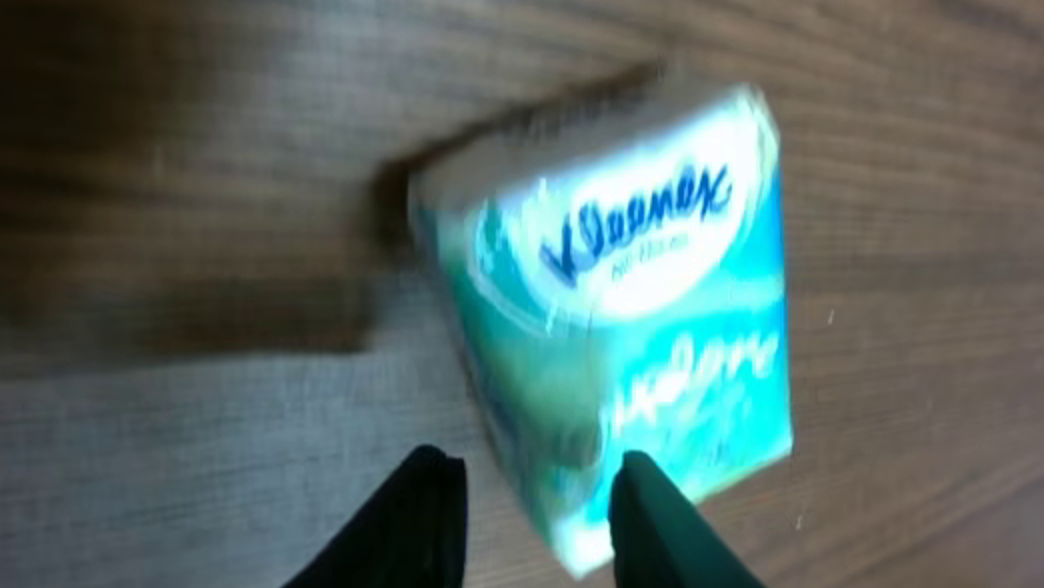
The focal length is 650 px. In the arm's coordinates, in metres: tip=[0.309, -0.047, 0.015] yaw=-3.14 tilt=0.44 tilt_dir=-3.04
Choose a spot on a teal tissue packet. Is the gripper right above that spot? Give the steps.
Teal tissue packet: at (597, 219)
Going straight down, the gripper lands at: (515, 468)
Gap right in the picture ≈ 0.010 m
Gap up in the picture ≈ 0.039 m
Picture right, in the arm's axes = (cos(yaw), sin(yaw)) = (cos(-3.14), sin(-3.14)) = (-1.000, -0.002)
Picture up, in the arm's axes = (-sin(yaw), cos(yaw)) = (0.002, -1.000)
Move = gap right × picture right + gap up × picture up = 0.010 × (-1.000, -0.002) + 0.039 × (0.002, -1.000) = (-0.010, -0.039) m
New position = tip + move = (0.309, -0.047) + (-0.010, -0.039) = (0.299, -0.086) m
Distance to move = √((-0.010)² + (-0.039)²) = 0.040 m
Lined up (within 0.02 m)? 0.040 ≥ 0.02, so no
